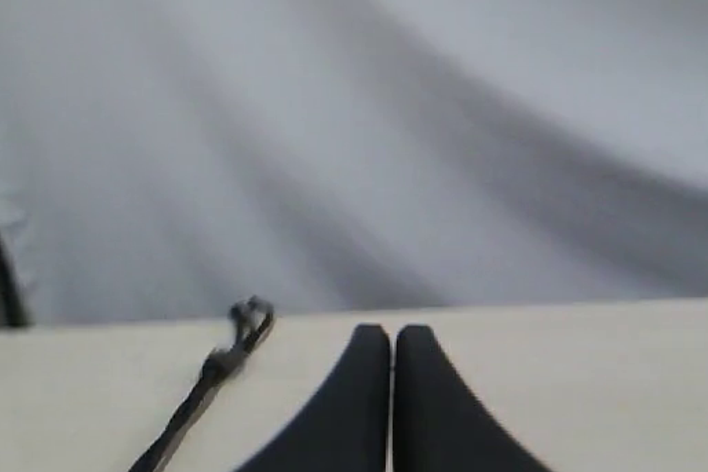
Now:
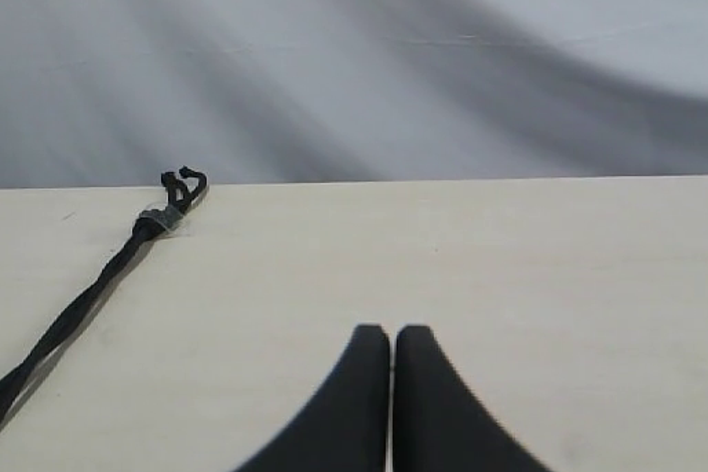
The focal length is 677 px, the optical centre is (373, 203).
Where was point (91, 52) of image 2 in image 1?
[166, 189]
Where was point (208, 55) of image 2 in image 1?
[275, 188]
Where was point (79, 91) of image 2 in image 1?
[154, 225]
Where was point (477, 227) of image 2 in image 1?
[550, 366]
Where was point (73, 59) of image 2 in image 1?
[150, 196]
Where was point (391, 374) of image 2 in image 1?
on the gripper
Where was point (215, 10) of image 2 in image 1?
[282, 146]
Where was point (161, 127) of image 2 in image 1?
[230, 257]
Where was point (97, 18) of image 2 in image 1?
[172, 158]
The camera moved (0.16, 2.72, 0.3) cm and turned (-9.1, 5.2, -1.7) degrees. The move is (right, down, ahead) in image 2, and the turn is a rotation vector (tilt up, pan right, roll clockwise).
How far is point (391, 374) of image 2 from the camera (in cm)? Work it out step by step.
In image 1: it moves with the camera, so can't triangulate
Depth by eye ~ 10.0 cm
